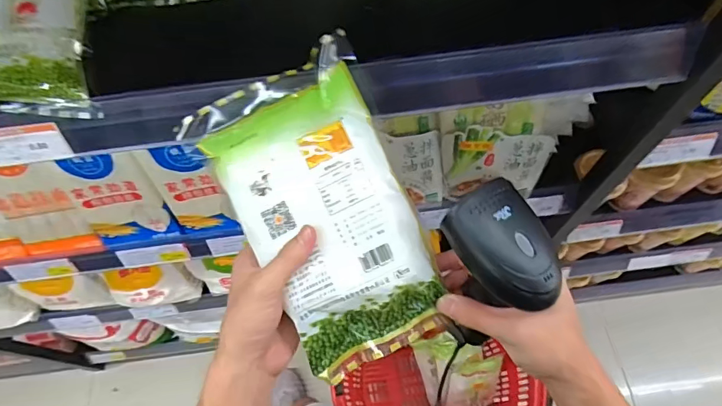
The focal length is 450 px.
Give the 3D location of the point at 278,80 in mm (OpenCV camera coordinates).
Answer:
(-71, -105, 388)

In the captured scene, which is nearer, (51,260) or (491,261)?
(491,261)

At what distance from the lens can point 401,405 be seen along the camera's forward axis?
128.3cm

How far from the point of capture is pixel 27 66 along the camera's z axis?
0.385 m

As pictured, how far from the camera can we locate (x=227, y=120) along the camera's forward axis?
0.395 meters

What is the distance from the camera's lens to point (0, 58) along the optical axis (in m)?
0.383

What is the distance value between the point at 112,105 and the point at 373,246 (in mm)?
272

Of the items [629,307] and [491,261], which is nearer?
[491,261]

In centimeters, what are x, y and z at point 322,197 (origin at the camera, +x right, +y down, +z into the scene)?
(-3.0, -0.4, 34.9)

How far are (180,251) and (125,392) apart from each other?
3.101 feet

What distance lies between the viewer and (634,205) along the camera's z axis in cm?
76.4

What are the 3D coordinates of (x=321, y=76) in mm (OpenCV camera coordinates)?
(-32, -104, 374)

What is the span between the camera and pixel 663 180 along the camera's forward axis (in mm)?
701

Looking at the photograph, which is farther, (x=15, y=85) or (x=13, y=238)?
(x=13, y=238)

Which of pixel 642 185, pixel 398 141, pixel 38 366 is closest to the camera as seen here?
pixel 398 141

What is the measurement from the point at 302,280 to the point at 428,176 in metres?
0.322

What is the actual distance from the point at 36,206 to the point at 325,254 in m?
0.477

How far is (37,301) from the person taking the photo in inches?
34.43

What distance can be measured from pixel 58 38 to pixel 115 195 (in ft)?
0.812

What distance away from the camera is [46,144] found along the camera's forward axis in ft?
1.368

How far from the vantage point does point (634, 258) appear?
105.5cm

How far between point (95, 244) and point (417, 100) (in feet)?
1.629

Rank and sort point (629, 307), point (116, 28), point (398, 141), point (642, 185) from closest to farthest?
point (116, 28), point (398, 141), point (642, 185), point (629, 307)
